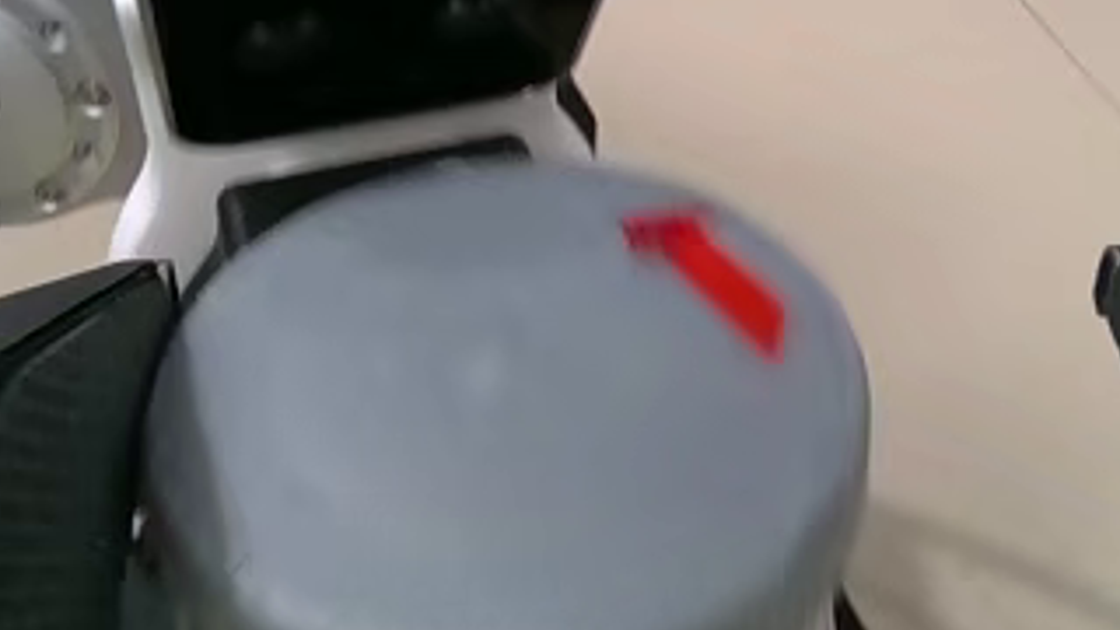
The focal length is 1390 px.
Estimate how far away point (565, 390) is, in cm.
9.0
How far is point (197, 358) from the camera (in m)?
0.10
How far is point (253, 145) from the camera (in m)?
0.14
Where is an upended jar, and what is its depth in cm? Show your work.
Pixel: (509, 435)
Endpoints: (183, 596), (831, 596)
Apparent size = 831 − 183 = 648 px
True size ≈ 4.0 cm
Depth = focal length × true size / apparent size = 1390 × 4.0 / 648 = 8.6 cm
